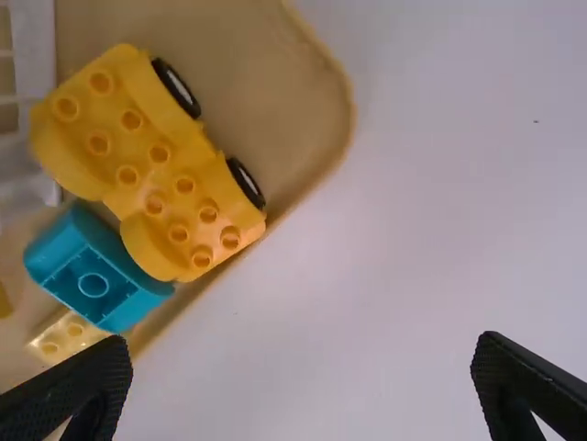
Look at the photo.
What's the range from the camera to the yellow wheeled chassis near (148, 167)?
1: 15 centimetres
2: 25 centimetres
Answer: 1
What's the range from the camera to point (349, 414)?
1: 25 centimetres
2: 6 centimetres
3: 12 centimetres
4: 53 centimetres
Answer: 1
What's the range from the camera to point (437, 231)?
1: 21 centimetres
2: 13 centimetres
Answer: 1
What's the range from the camera to point (86, 186)?
1: 14 centimetres
2: 7 centimetres
3: 26 centimetres
Answer: 1
What's the range from the camera to point (204, 220)?
1: 9 centimetres
2: 5 centimetres
3: 16 centimetres
Answer: 3
What's the range from the camera to point (480, 119)?
1: 19 centimetres
2: 28 centimetres
3: 12 centimetres
4: 42 centimetres
Answer: 1
depth of point (250, 382)
1: 23 centimetres
2: 11 centimetres
Answer: 1
Where along the depth axis is point (398, 300), counting from the camera?
1: 5 centimetres
2: 2 centimetres
3: 22 centimetres
4: 11 centimetres
Answer: 3
